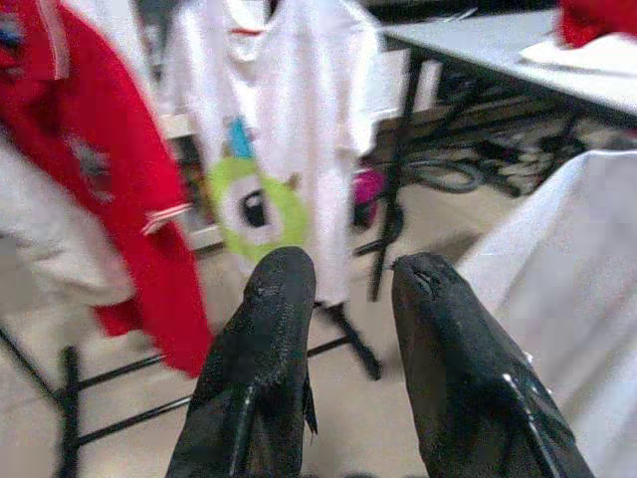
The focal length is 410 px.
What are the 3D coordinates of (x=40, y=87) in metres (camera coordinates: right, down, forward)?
(-0.319, -0.170, 0.452)

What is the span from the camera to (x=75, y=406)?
81.9 cm

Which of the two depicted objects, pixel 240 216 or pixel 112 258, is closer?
pixel 112 258

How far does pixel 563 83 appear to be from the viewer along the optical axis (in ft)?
1.599

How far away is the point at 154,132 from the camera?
0.442m

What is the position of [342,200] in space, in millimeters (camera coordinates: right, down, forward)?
(33, -61, 670)

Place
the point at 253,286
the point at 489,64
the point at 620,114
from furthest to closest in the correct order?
the point at 489,64 → the point at 620,114 → the point at 253,286

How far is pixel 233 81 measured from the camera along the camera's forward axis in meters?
0.604

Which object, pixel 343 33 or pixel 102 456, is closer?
pixel 343 33

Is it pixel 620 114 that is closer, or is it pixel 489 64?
pixel 620 114

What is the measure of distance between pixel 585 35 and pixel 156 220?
612 millimetres

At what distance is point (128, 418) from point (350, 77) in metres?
0.774

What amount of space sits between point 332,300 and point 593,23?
594mm

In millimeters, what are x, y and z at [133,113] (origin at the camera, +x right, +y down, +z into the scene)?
(-201, -132, 427)

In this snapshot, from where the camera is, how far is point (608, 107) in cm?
44.4

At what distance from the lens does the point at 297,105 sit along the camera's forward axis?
23.63 inches

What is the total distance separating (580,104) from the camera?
1.534 feet

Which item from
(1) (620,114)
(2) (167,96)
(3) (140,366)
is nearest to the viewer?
(1) (620,114)

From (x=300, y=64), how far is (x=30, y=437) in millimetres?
875

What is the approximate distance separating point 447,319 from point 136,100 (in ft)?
1.461

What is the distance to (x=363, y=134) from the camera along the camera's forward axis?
0.583 metres

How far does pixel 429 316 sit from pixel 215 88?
0.621 meters

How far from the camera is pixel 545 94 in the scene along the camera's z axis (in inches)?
19.59
